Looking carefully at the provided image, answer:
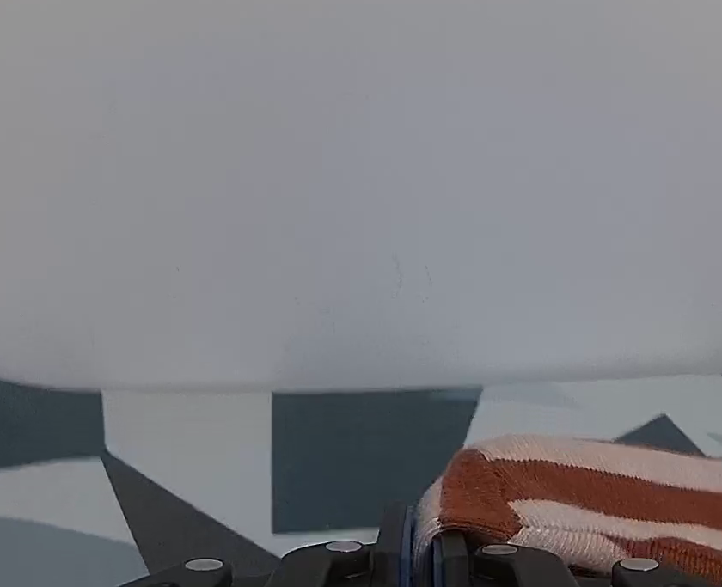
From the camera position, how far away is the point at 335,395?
0.329m

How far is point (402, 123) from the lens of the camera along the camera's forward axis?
305 millimetres

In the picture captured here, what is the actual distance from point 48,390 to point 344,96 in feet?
0.729

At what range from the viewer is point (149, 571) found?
0.682ft

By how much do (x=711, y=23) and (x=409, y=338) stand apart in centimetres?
24.6

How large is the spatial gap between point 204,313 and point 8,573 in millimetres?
166

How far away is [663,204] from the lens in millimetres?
327

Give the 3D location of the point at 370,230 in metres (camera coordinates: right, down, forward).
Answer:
(0.004, -0.031, 0.320)

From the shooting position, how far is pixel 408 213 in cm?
31.9

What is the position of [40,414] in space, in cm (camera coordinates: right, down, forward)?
(-17.0, 5.9, 30.3)

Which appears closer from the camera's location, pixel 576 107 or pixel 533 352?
pixel 576 107

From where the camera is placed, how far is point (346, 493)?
0.254 m

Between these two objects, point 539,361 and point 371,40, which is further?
point 539,361

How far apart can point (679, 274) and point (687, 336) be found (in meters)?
0.042

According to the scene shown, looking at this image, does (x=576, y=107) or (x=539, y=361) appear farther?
(x=539, y=361)

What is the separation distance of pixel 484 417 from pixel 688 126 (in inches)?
7.74

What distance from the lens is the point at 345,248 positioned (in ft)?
1.058

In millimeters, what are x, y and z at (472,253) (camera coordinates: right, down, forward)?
(57, -21, 329)

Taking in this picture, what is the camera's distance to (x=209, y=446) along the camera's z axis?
283 mm

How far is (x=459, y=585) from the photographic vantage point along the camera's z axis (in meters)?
0.097

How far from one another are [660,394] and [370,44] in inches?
9.54
